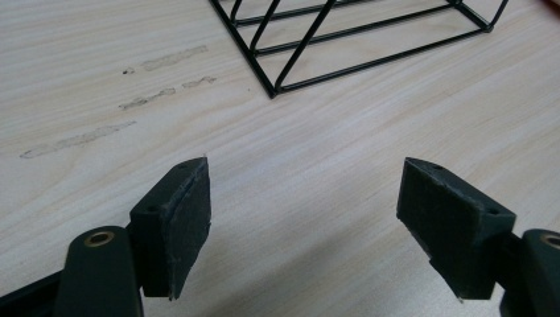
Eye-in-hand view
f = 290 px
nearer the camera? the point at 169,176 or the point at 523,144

the point at 169,176

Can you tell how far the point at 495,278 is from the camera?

about 3 in

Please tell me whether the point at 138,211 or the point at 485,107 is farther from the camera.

the point at 485,107

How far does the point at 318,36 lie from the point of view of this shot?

about 8 in

